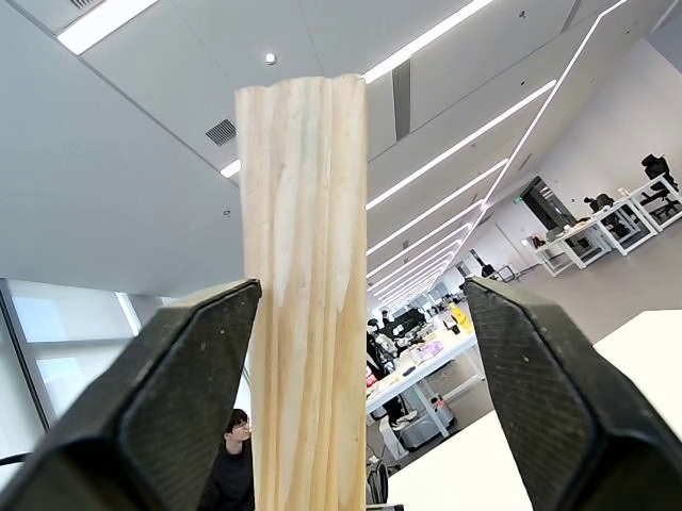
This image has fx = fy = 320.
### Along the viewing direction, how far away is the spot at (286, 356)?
108 millimetres

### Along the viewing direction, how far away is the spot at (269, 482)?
102 millimetres

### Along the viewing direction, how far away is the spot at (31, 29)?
1364 millimetres

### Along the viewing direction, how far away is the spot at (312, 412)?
103 millimetres

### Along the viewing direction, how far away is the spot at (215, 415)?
75 millimetres

